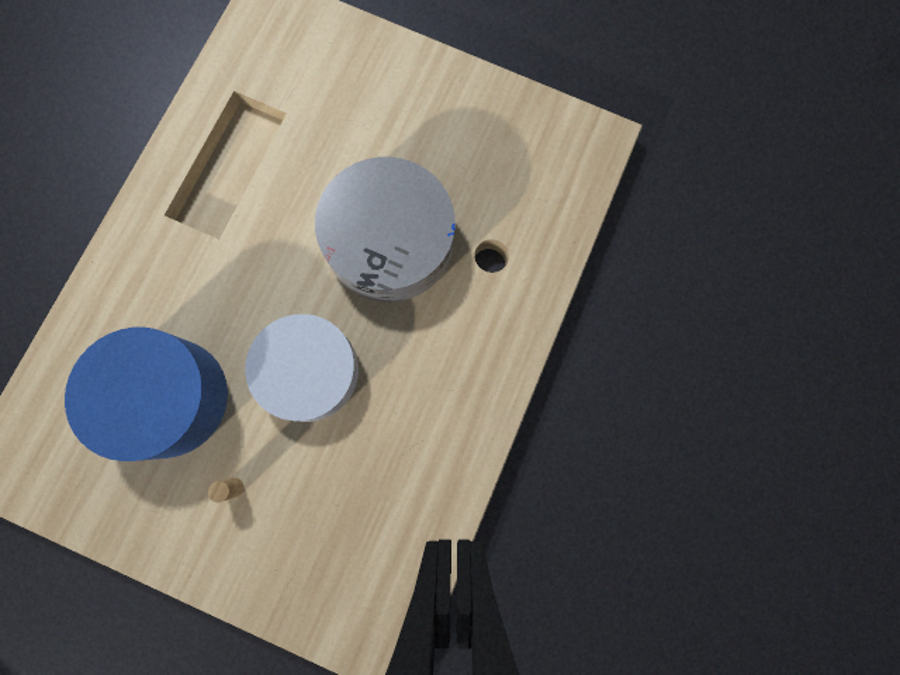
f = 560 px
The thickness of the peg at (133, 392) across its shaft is 0.040 m.
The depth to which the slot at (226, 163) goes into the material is 0.007 m.
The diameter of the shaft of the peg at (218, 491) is 0.006 m.
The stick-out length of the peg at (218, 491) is 0.014 m.
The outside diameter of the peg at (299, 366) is 0.035 m.
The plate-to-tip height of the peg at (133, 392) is 0.022 m.
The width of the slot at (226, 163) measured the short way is 0.022 m.
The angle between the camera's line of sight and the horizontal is 80 deg.
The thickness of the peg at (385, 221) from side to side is 0.046 m.
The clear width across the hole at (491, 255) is 0.012 m.
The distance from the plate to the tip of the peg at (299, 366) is 0.012 m.
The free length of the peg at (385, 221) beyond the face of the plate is 0.017 m.
